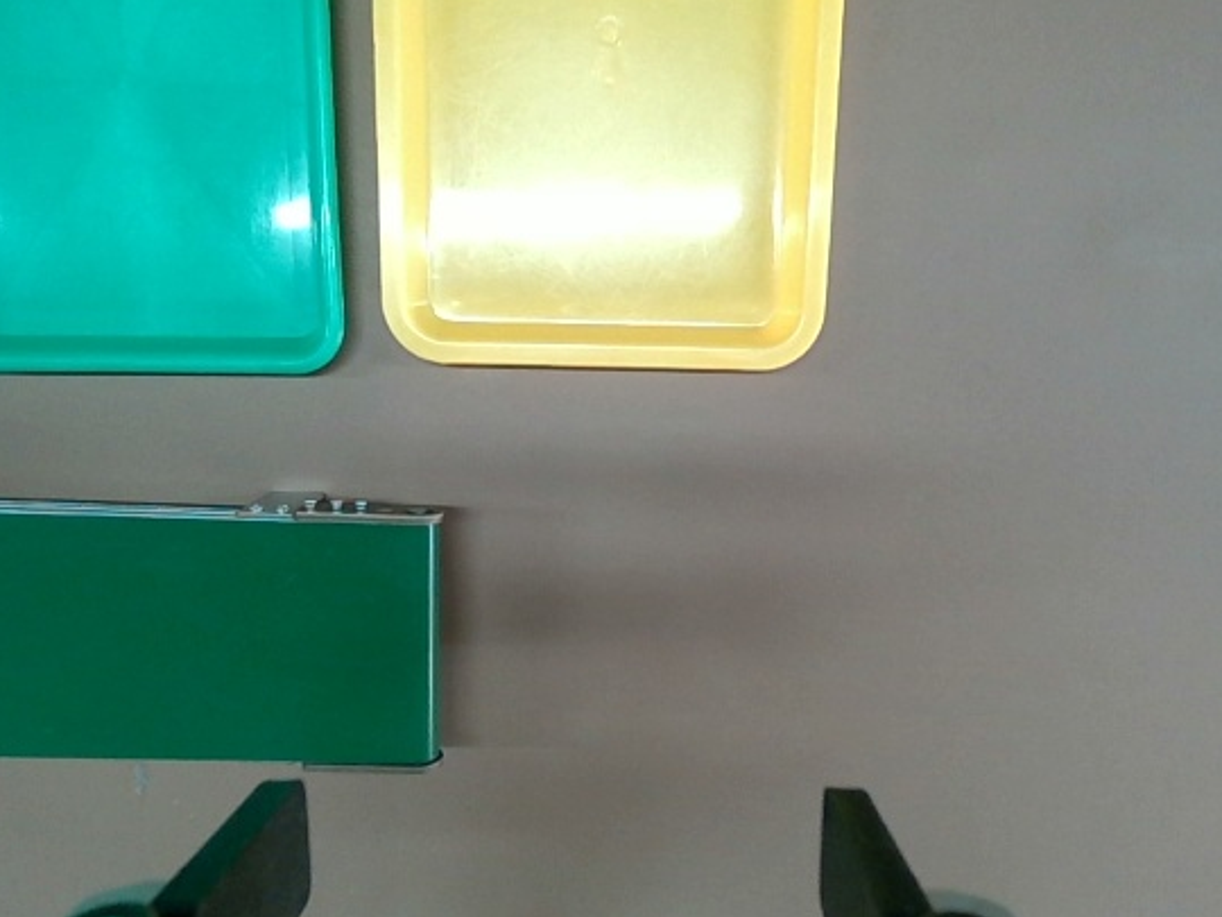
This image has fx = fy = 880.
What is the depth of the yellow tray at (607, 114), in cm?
51.4
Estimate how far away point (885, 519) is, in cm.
57.7
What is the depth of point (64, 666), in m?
0.505
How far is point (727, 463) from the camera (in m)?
0.566
